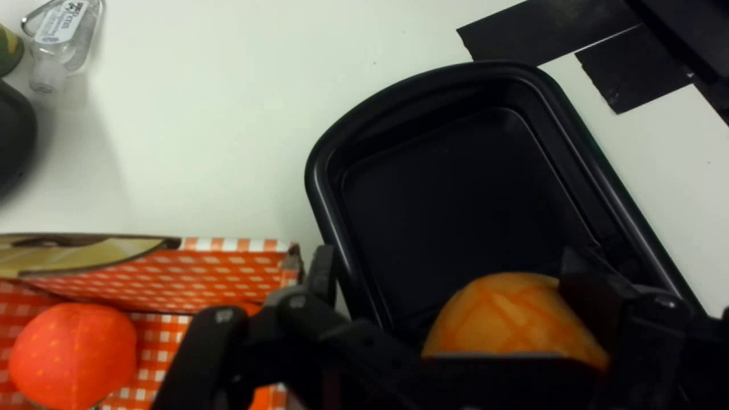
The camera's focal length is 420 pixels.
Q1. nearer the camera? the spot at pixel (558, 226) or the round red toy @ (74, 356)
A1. the round red toy @ (74, 356)

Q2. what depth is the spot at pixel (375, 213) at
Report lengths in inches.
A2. 10.1 in

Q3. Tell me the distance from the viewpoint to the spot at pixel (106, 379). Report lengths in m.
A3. 0.215 m

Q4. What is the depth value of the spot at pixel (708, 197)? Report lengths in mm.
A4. 235 mm

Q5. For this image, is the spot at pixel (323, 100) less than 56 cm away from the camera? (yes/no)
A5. yes

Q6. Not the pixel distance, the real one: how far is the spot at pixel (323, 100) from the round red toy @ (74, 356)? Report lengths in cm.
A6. 20.3 cm

